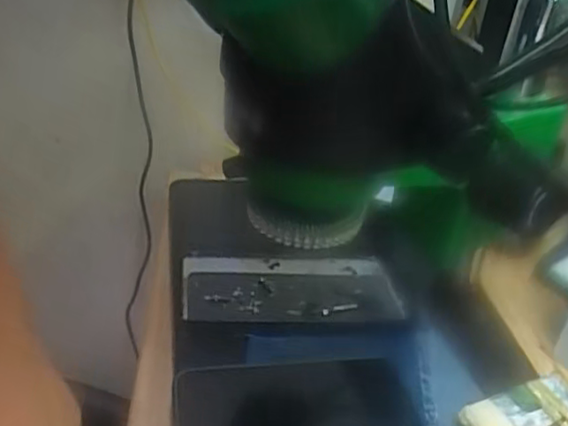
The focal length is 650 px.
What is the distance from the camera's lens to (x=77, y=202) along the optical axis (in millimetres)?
795

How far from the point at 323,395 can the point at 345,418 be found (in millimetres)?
22

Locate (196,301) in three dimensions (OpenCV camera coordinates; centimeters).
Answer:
(-6.5, 6.6, 48.6)

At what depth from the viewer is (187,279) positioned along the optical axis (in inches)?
20.02

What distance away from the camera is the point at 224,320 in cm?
46.7

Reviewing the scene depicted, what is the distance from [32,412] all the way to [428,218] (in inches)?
13.10

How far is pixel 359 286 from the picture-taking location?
51.9 centimetres

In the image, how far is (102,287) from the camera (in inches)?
31.88

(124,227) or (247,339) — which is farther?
(124,227)

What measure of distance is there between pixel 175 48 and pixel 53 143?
194 mm

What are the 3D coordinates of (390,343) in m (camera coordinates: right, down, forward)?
(0.075, 0.092, 0.464)

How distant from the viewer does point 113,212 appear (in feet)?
2.56

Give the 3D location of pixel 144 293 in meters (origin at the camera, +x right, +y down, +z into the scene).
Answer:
(-0.168, 0.097, 0.780)

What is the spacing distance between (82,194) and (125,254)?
89 millimetres

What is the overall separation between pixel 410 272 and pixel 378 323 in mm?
82

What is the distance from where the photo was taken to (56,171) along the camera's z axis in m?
0.80

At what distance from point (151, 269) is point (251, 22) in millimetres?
550

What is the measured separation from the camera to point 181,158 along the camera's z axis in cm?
72.1

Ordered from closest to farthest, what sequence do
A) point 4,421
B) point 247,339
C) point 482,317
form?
1. point 4,421
2. point 247,339
3. point 482,317

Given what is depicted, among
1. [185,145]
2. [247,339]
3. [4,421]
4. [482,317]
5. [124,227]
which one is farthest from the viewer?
[124,227]

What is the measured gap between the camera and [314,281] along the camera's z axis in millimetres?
525

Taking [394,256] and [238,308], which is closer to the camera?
[238,308]
